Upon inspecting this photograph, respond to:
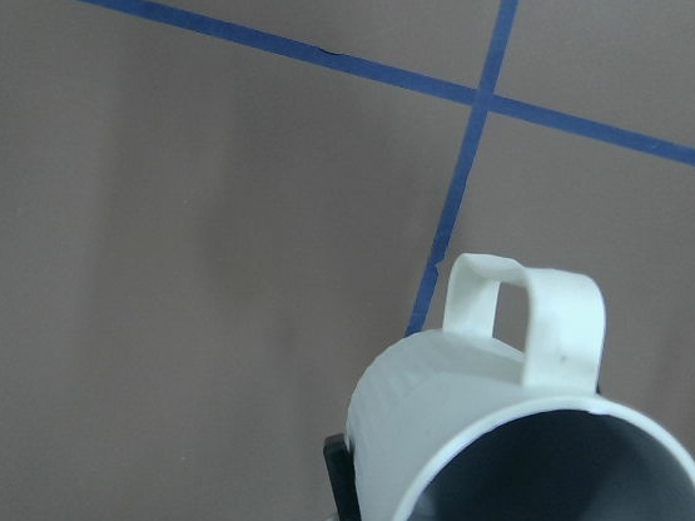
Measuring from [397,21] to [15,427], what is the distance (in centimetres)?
35.5

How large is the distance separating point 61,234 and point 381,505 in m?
0.294

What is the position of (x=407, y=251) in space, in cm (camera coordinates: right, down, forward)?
(3.7, -0.6, 36.5)

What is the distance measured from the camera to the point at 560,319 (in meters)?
0.151

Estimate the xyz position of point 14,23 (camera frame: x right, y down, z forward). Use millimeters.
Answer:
(-196, -140, 340)

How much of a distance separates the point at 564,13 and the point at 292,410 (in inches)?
11.57

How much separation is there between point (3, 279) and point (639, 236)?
1.312 ft

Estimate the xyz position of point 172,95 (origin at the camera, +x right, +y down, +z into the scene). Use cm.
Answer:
(-10.5, -9.9, 34.8)

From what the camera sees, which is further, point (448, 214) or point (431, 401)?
point (448, 214)

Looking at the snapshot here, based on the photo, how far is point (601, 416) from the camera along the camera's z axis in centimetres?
16.5

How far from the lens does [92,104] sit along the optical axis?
0.348 metres

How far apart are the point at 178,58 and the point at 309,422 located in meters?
0.242

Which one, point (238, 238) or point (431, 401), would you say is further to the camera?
point (238, 238)

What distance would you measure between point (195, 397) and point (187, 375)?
0.64 inches

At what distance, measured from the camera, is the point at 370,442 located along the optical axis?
6.71 inches

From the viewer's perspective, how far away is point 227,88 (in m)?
0.348

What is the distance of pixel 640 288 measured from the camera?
14.62 inches

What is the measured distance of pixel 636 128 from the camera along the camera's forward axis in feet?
1.169

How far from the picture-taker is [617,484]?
0.170m

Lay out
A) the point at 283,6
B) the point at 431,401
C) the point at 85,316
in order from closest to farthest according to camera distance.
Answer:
1. the point at 431,401
2. the point at 283,6
3. the point at 85,316

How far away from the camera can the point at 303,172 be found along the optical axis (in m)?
0.357

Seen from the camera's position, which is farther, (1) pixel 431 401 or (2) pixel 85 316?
(2) pixel 85 316

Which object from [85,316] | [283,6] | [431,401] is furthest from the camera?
[85,316]
